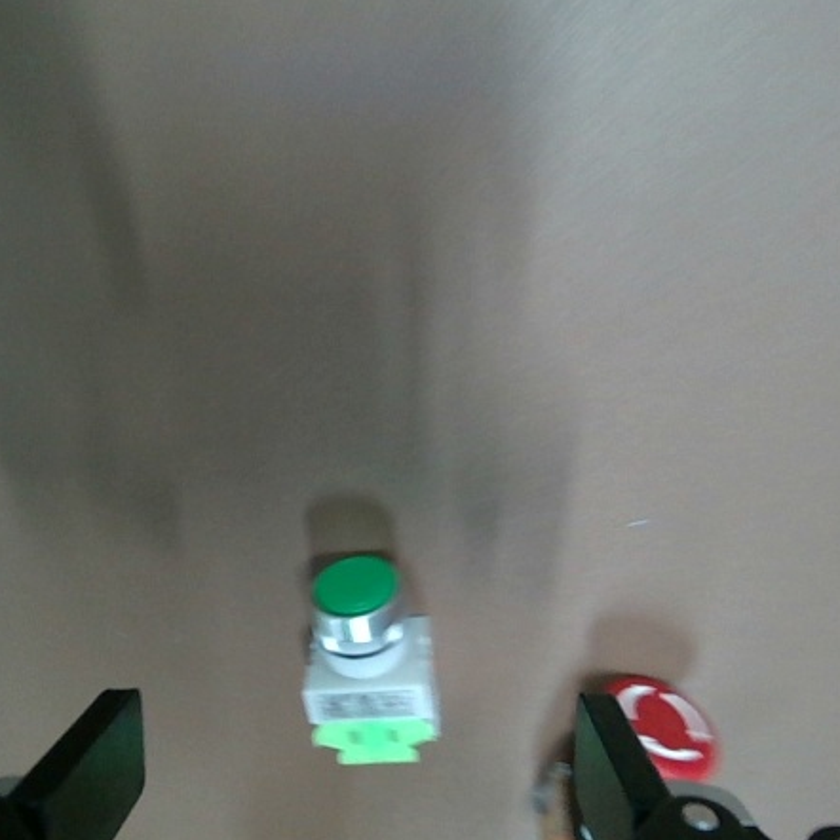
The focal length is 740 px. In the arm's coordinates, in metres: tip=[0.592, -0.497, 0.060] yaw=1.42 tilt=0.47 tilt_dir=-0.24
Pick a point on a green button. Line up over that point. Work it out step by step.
Green button: pixel (358, 584)
Spot straight below the gripper: (373, 607)
Offset right in the picture ≈ -0.004 m
Offset up in the picture ≈ 0.002 m
Picture right, in the arm's axes = (cos(yaw), sin(yaw)) = (cos(1.42), sin(1.42)) = (0.150, 0.989)
Picture up, in the arm's axes = (-sin(yaw), cos(yaw)) = (-0.989, 0.150)
Move = offset right * picture right + offset up * picture up = -0.004 * (0.150, 0.989) + 0.002 * (-0.989, 0.150) = (-0.003, -0.004) m
Goal = tip + move = (0.592, -0.497) + (-0.003, -0.004) = (0.589, -0.501) m
Length of the move = sqrt((-0.003)^2 + (-0.004)^2) = 0.005 m
Lined up already (within 0.02 m)? 0.005 < 0.02, so yes
